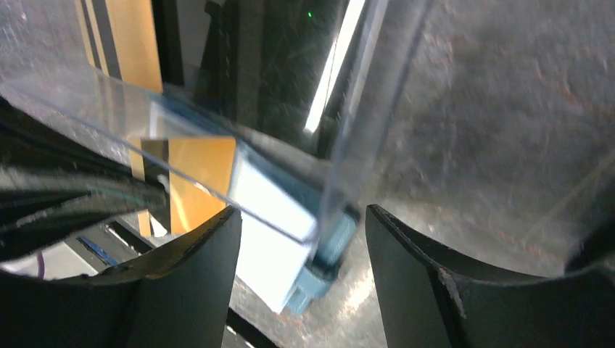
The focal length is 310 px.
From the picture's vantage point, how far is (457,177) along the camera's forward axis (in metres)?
0.136

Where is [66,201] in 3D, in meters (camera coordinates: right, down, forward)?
(-0.119, 0.013, 0.155)

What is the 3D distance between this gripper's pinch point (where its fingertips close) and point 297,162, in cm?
3.4

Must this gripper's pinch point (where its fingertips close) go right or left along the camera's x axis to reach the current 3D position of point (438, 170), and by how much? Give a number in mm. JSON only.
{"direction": "right", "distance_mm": 60}

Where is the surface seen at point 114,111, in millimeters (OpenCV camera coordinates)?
(-149, -50, 242)

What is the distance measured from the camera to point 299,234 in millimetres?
182

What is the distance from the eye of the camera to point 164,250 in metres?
0.091

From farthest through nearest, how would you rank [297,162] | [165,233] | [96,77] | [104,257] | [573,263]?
[104,257] → [96,77] → [165,233] → [297,162] → [573,263]

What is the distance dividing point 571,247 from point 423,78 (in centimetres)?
9.1

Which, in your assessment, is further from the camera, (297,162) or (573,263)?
(297,162)

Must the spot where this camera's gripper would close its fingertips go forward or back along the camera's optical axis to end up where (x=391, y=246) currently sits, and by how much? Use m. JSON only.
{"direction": "back", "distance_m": 0.044}

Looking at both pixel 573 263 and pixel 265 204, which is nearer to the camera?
pixel 573 263

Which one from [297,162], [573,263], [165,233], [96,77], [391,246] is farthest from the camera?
[96,77]

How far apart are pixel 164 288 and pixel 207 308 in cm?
3.4

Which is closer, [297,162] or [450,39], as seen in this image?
[450,39]

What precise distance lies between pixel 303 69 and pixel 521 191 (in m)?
0.103

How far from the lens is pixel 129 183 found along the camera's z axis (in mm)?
166

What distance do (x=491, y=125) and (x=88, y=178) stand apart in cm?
18.1

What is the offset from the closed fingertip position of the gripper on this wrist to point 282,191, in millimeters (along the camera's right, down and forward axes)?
(-12, -8, 27)

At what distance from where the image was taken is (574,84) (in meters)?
0.103

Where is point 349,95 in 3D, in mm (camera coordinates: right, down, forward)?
(20, -36, 141)

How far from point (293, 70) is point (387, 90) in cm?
4.2

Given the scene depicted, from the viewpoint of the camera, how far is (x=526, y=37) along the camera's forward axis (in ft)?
0.341

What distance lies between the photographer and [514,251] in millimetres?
137

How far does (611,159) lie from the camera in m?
0.107

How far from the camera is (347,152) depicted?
15.5 centimetres

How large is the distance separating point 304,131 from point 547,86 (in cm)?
9.6
